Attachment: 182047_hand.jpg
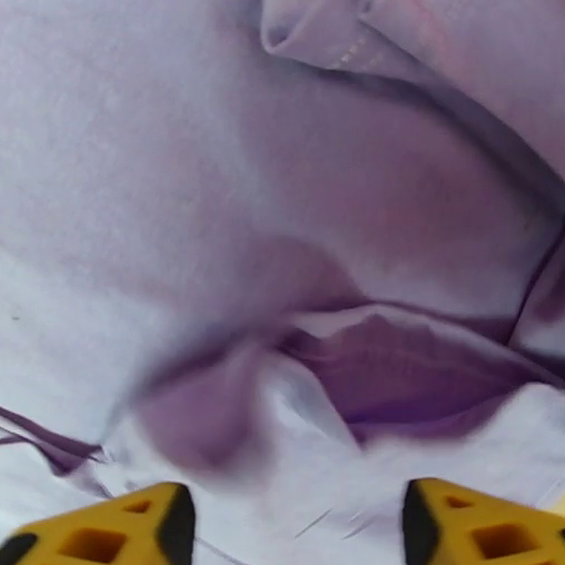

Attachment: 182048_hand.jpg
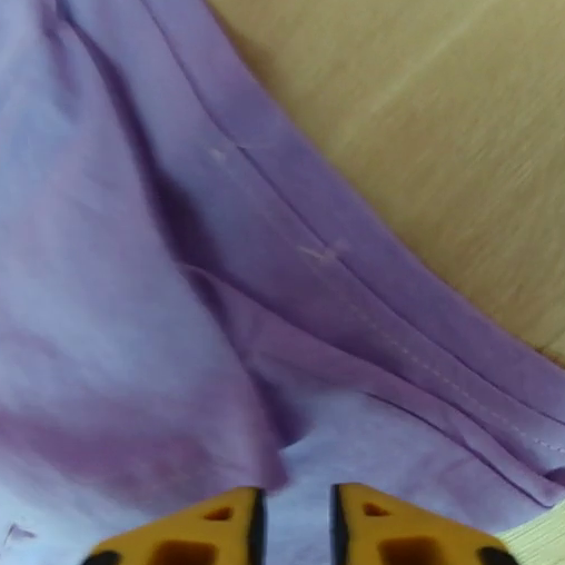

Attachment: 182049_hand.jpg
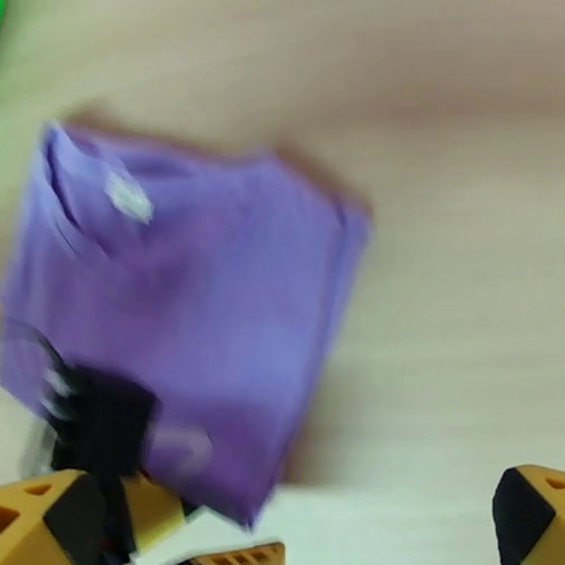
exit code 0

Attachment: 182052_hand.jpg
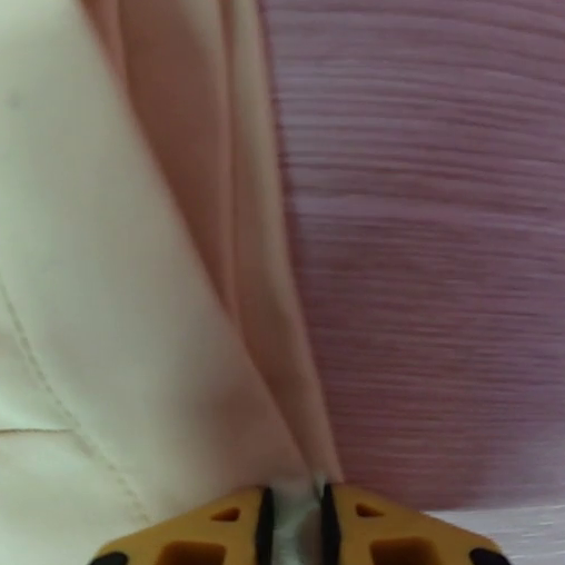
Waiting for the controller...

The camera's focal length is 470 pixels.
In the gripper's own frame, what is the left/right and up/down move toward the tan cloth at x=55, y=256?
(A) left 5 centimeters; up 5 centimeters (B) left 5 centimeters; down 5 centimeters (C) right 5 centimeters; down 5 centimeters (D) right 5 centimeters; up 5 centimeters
(A) left 5 centimeters; up 5 centimeters
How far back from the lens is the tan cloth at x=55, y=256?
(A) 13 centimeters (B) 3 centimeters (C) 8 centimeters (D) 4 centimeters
(C) 8 centimeters
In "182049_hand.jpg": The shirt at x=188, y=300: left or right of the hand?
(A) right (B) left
(B) left
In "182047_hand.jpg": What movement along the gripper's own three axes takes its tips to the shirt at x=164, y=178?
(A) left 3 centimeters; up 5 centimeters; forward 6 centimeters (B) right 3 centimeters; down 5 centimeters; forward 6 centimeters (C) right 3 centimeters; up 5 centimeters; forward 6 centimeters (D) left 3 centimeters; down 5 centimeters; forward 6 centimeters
(A) left 3 centimeters; up 5 centimeters; forward 6 centimeters
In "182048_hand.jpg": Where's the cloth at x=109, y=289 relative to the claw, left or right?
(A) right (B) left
(B) left
